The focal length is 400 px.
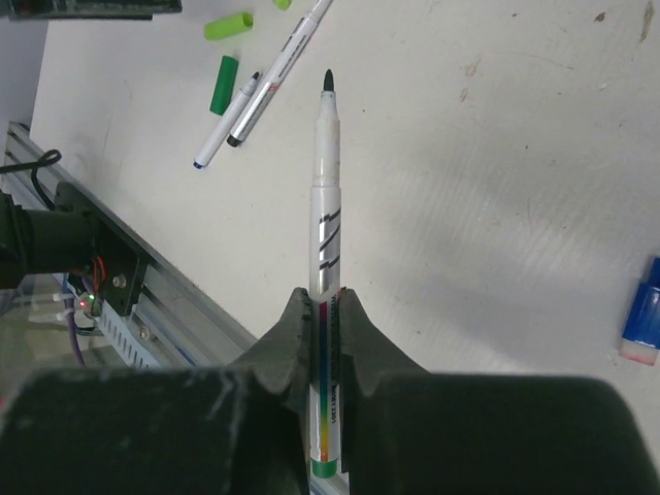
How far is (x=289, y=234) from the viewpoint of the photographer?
266 millimetres

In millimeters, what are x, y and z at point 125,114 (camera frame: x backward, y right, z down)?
(-389, -202, -132)

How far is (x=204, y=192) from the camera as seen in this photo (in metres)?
0.317

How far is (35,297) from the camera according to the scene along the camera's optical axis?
22.68 inches

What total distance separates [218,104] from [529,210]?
0.225 metres

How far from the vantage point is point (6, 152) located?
0.587 meters

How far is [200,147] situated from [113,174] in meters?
0.141

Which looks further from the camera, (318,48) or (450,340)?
(318,48)

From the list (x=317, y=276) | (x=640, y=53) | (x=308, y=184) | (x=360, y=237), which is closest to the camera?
(x=317, y=276)

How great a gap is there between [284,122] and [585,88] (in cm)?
17.2

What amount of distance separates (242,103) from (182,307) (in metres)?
0.175

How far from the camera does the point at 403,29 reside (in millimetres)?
218

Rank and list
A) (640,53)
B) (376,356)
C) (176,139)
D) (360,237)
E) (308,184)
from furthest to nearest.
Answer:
(176,139)
(308,184)
(360,237)
(640,53)
(376,356)

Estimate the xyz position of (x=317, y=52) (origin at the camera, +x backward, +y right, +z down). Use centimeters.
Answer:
(-25.2, -0.9, -12.5)

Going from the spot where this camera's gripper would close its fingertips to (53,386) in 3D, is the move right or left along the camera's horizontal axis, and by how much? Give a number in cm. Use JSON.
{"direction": "left", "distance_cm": 2.2}

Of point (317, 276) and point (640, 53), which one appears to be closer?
point (317, 276)

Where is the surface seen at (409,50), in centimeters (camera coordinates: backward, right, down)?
(-21.6, 4.2, -10.8)

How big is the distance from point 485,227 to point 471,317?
44 millimetres

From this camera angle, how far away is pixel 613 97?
164mm

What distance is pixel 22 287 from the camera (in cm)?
60.6

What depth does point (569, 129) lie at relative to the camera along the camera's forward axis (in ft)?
0.566

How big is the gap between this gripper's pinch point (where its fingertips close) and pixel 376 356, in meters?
0.065

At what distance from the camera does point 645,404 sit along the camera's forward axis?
0.158 m

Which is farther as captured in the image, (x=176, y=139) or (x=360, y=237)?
(x=176, y=139)

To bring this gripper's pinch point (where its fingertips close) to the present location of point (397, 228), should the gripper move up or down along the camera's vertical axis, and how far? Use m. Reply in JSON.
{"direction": "up", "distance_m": 0.030}

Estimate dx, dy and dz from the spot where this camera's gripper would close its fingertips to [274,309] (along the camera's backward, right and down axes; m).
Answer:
(-0.124, -0.037, 0.023)

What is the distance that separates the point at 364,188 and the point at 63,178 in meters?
0.417
